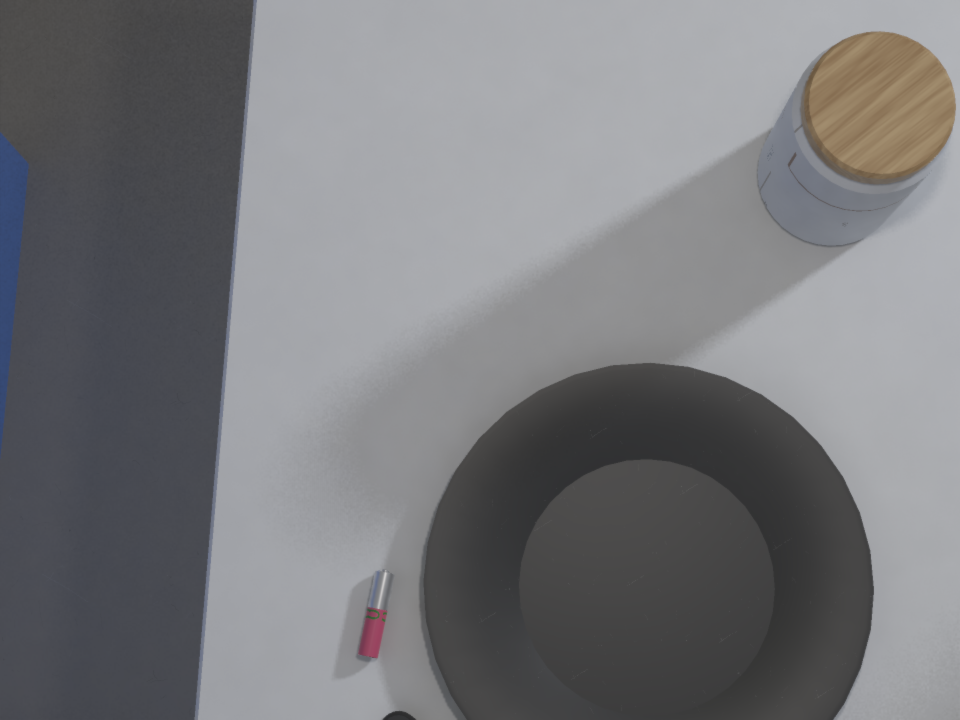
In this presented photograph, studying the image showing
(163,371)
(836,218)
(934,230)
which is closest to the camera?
(836,218)

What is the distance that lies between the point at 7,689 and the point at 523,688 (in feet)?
2.459

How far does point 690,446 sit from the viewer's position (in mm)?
1113

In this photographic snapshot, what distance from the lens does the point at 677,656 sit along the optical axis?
3.613 ft

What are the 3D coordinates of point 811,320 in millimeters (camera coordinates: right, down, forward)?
(174, -21, 1130)

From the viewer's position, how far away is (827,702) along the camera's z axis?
1087 mm

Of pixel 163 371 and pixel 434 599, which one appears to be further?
pixel 163 371

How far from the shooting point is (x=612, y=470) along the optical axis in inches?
43.88

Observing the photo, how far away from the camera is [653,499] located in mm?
1113

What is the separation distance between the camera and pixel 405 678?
1103 mm

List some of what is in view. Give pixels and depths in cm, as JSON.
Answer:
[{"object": "plate", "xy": [648, 558], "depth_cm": 110.8}]

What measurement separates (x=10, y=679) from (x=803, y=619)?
834mm

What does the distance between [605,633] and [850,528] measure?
0.136 m

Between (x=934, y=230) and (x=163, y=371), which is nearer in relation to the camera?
(x=934, y=230)

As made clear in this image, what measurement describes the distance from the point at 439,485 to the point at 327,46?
24.3 cm

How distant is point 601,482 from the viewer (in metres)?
1.114

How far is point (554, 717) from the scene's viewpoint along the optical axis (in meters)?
1.091

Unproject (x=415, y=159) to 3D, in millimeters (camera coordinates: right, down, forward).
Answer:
(-34, -106, 1142)
